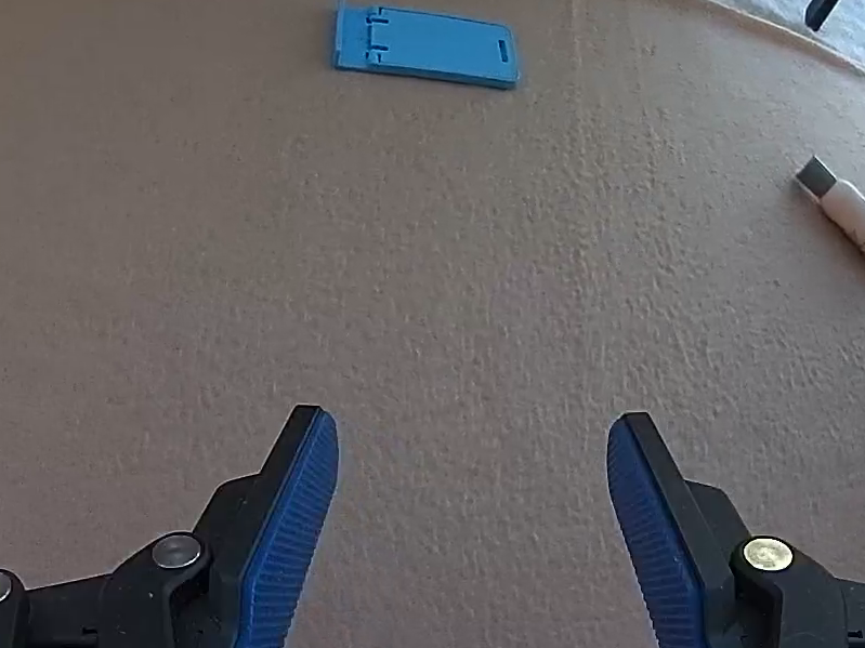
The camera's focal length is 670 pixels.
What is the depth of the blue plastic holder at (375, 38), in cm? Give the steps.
Actual size ≈ 7.7 cm
Edges: (336, 33), (517, 54)
Apparent size = sqrt((517 - 336)^2 + (54 - 33)^2) = 182 px
Depth = focal length * actual size / apparent size = 670 * 7.7 / 182 = 28.3 cm
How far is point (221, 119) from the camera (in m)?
0.224
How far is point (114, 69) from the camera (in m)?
0.222
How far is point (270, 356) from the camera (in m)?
0.188
